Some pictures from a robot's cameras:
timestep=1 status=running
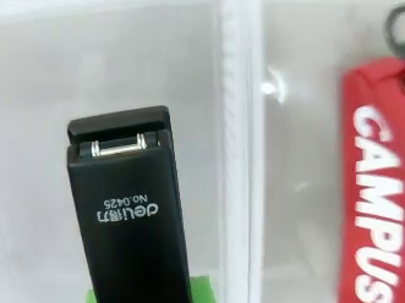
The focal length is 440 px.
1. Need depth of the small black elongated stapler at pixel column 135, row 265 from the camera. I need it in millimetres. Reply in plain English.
Depth: 113mm.
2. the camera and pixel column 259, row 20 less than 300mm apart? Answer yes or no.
yes
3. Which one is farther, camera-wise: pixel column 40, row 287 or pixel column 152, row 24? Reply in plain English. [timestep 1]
That's pixel column 40, row 287.
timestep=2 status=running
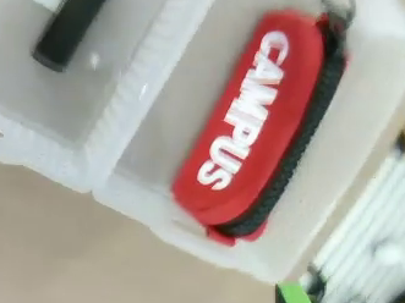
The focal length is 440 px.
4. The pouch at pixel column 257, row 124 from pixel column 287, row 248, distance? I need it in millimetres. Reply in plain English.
About 132mm apart.
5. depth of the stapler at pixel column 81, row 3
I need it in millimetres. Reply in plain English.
The camera is 326mm from the stapler at pixel column 81, row 3.
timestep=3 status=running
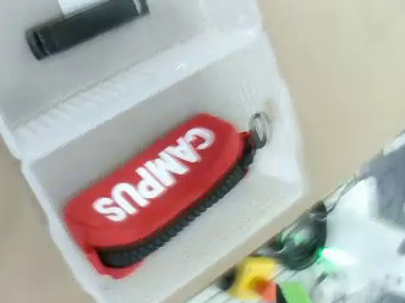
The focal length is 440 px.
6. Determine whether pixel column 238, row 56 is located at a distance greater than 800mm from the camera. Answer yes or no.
no
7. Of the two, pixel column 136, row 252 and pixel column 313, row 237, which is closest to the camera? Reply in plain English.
Pixel column 136, row 252 is in front.
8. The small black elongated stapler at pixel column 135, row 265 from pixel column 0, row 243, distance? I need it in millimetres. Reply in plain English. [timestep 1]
Estimated: 276mm.
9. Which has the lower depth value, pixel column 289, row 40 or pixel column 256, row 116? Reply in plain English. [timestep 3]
Pixel column 256, row 116.
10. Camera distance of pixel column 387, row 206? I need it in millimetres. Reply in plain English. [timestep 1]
I'd say 292mm.
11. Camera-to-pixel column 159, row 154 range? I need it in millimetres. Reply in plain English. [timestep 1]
The camera is 109mm from pixel column 159, row 154.
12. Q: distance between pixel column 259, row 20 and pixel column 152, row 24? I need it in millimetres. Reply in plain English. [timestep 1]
Looks like 94mm.
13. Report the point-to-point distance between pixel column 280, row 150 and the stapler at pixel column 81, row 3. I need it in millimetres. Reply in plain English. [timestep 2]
That's roughly 196mm.
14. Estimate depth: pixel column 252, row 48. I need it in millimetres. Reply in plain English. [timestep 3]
It's 488mm away.
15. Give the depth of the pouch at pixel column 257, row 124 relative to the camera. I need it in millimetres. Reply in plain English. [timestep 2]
395mm, roughly.
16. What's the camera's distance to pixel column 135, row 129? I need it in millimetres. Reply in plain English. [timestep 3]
Around 484mm.
